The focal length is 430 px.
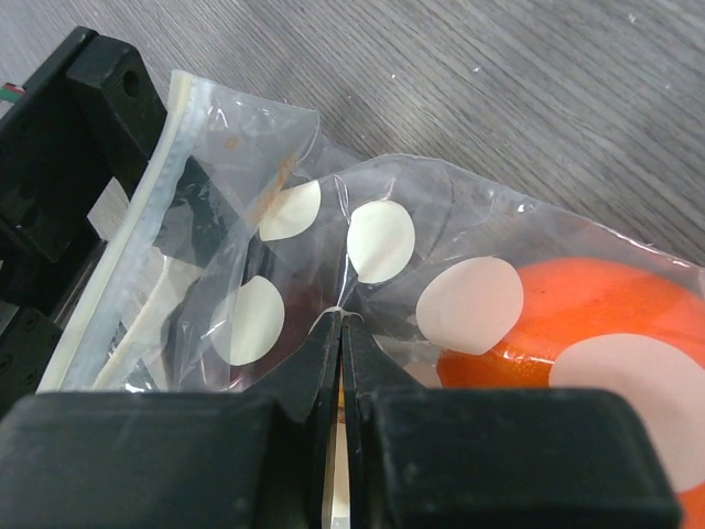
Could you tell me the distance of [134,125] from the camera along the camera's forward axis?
0.447ft

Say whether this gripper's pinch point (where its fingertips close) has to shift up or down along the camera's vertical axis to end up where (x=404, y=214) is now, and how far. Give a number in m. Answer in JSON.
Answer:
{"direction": "up", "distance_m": 0.036}

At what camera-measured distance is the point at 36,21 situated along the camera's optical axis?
0.32m

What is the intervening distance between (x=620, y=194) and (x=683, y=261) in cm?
2.6

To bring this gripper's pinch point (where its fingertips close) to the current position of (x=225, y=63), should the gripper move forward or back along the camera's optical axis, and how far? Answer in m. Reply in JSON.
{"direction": "forward", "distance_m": 0.069}

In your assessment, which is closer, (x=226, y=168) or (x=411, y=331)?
(x=411, y=331)

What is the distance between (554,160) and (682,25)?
4.5cm

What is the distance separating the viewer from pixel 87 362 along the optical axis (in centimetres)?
12.8

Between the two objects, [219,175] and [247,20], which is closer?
[219,175]

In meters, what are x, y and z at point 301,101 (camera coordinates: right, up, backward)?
(-0.020, 0.075, -0.194)

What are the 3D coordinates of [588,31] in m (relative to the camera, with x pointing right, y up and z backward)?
(0.074, 0.072, -0.130)

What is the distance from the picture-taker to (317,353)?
103mm

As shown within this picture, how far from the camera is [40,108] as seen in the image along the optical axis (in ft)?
0.39

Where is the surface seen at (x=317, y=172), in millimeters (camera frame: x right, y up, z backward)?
(-12, 39, -175)

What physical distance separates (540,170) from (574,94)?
2.5cm

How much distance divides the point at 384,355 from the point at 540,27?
117 mm

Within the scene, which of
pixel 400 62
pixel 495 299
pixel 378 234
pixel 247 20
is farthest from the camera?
pixel 247 20

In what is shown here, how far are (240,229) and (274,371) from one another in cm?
7.8

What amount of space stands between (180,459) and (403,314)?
0.11 m

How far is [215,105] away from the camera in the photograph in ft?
0.53

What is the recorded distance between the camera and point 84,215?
0.15 metres

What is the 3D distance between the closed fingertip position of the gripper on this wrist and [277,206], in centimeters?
4.8

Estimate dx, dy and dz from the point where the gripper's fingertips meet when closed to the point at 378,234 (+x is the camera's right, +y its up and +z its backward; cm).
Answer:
(1.2, 2.9, 0.9)

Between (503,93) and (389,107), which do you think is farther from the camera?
(389,107)

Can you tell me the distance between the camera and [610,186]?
0.434ft

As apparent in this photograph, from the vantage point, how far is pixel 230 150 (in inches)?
6.29

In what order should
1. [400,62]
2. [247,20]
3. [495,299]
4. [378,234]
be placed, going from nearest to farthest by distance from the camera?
1. [495,299]
2. [378,234]
3. [400,62]
4. [247,20]
